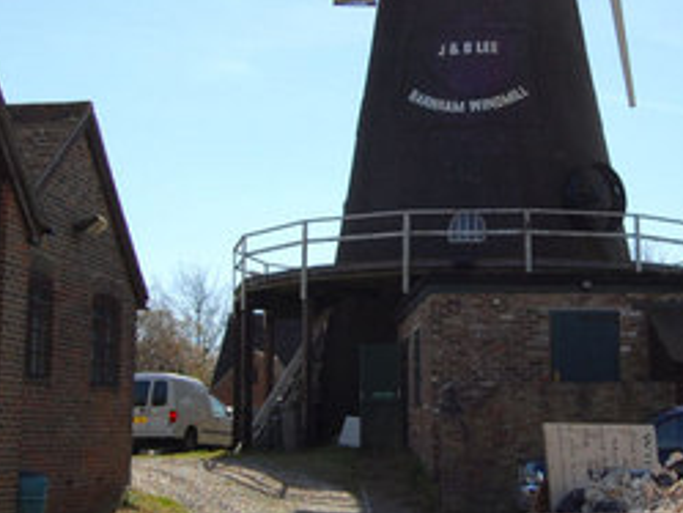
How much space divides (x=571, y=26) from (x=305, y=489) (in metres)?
10.9

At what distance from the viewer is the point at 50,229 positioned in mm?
15482

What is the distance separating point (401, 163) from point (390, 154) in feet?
1.09

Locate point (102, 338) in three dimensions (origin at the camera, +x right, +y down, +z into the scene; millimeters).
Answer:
(-3344, 1152, 19248)

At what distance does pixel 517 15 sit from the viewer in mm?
25076

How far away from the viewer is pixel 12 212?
1481 centimetres

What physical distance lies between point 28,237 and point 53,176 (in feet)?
6.48

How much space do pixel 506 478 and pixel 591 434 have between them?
5873 mm

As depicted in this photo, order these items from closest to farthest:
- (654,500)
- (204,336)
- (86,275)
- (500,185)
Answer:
(654,500) < (86,275) < (500,185) < (204,336)

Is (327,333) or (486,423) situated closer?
(486,423)

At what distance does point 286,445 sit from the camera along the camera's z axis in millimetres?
26085

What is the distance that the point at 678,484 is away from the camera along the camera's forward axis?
537 inches

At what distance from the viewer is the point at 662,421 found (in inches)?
668

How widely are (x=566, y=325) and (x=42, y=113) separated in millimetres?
8400

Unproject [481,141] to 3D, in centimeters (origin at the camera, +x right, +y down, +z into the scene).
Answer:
(264, -217, 2466)

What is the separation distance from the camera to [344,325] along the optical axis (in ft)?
86.4

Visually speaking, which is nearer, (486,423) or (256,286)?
(486,423)

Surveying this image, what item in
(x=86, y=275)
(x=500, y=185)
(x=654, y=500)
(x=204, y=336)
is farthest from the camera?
(x=204, y=336)

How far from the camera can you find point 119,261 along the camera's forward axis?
19.9 m

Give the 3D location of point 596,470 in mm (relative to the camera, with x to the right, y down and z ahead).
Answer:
(2747, 2302, 14097)

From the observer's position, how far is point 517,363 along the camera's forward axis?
797 inches

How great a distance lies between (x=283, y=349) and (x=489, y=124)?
11.0m
